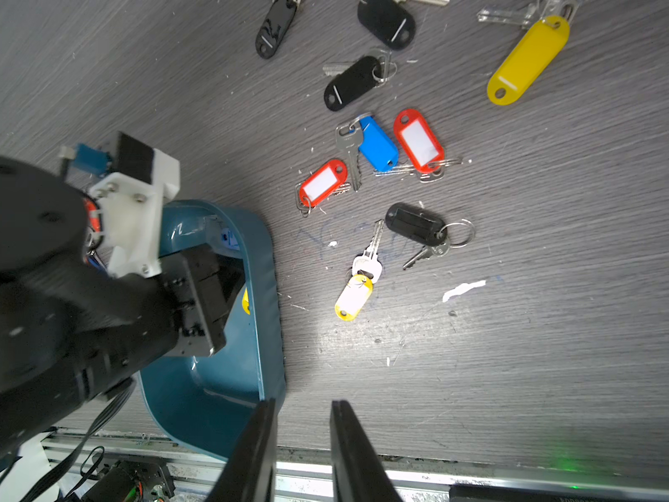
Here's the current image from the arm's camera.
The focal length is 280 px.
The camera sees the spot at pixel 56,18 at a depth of thirty-two centimetres.
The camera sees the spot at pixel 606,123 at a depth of nineteen centimetres.
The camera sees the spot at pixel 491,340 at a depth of twenty-four centimetres.
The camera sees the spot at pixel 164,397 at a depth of thirty centimetres.
